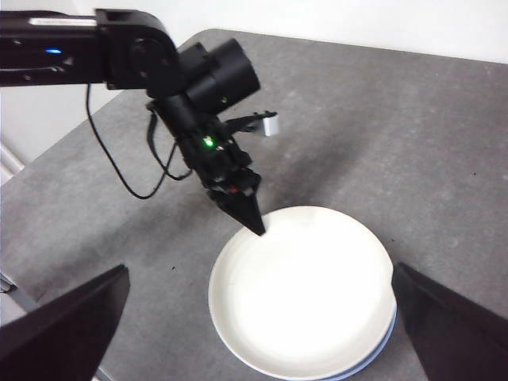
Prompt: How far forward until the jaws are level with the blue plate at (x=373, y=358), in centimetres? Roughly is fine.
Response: 17 centimetres

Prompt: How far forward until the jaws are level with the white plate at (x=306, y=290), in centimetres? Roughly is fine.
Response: 25 centimetres

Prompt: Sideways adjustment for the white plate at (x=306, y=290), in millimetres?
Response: 55 millimetres right

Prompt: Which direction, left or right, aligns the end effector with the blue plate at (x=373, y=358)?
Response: right

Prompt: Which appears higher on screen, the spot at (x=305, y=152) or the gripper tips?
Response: the spot at (x=305, y=152)

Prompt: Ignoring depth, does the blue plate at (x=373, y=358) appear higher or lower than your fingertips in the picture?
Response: lower

